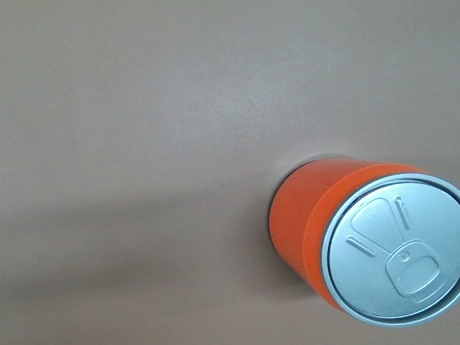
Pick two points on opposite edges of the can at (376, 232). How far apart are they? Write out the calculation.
True size: about 16.5 cm
Edge pixels: (339, 308), (410, 165)
Size in pixels = sqrt((410 - 339)^2 + (308 - 165)^2) = 160 px
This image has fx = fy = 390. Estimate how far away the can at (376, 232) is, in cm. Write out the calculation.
Depth = focal length * true size / size in pixels = 390 * 16.5 / 160 = 40.2 cm
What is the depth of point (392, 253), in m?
0.395
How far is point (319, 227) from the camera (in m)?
0.408
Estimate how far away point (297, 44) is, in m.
0.541
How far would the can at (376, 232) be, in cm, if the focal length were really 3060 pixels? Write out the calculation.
Depth = focal length * true size / size in pixels = 3060 * 16.5 / 160 = 315.6 cm
